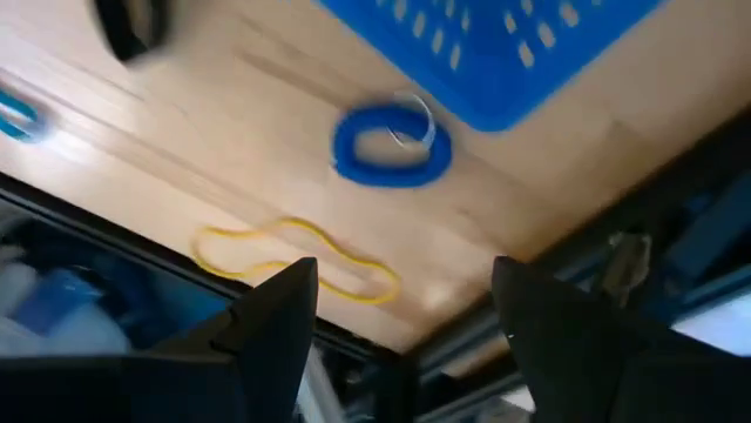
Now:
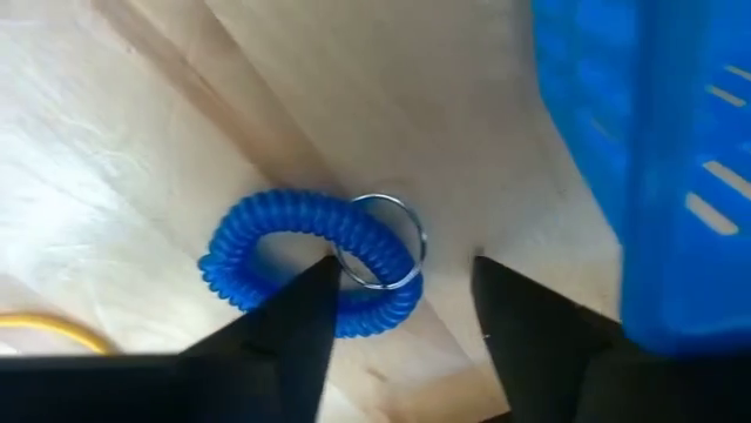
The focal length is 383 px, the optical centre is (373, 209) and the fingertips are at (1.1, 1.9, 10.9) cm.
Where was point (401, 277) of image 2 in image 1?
[425, 133]
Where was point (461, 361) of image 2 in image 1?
[516, 187]
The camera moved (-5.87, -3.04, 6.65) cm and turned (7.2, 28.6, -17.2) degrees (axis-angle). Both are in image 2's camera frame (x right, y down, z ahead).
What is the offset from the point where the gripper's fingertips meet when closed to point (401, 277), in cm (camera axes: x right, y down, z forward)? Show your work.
Match in image 1: (425, 133)
Lens distortion: small
With the camera's turn undone = (425, 133) rotated by (-7.2, -28.6, 17.2) degrees = (245, 170)
Disparity in x = 245 - 401 = -156 px
Pixels from centre = 245 - 373 = -128 px
Depth = (focal length * move right - pixels from centre * move ahead) / disparity = (383 * (-5.87) - (-128) * 6.65) / (-156) = (-2248.21 - (-851.2)) / (-156) = -1397.01 / (-156) = 9.0 cm
Right of the camera = (x - centre x) * depth / focal length = (401 - 373) * 9.0 / 383 = 0.7 cm
Down from the camera = (y - centre y) * depth / focal length = (277 - 209) * 9.0 / 383 = 1.6 cm
From the fingertips = (right, down, depth) - fingertips = (0.7, 1.6, 9.0) - (1.1, 1.9, 10.9) = (-0.4, -0.3, -1.9) cm
Is that point where the fingertips would close? yes
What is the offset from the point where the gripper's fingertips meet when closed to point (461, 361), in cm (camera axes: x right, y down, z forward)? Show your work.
Match in image 1: (516, 187)
Lens distortion: small
With the camera's turn undone = (516, 187) rotated by (-7.2, -28.6, 17.2) degrees = (314, 248)
Disparity in x = 314 - 461 = -147 px
Pixels from centre = 314 - 373 = -59 px
Depth = (focal length * move right - pixels from centre * move ahead) / disparity = (383 * (-5.87) - (-59) * 6.65) / (-147) = (-2248.21 - (-392.35)) / (-147) = -1855.86 / (-147) = 12.6 cm
Right of the camera = (x - centre x) * depth / focal length = (461 - 373) * 12.6 / 383 = 2.9 cm
Down from the camera = (y - centre y) * depth / focal length = (361 - 209) * 12.6 / 383 = 5.0 cm
From the fingertips = (right, down, depth) - fingertips = (2.9, 5.0, 12.6) - (1.1, 1.9, 10.9) = (1.8, 3.1, 1.7) cm
Is that point where the fingertips would close? no
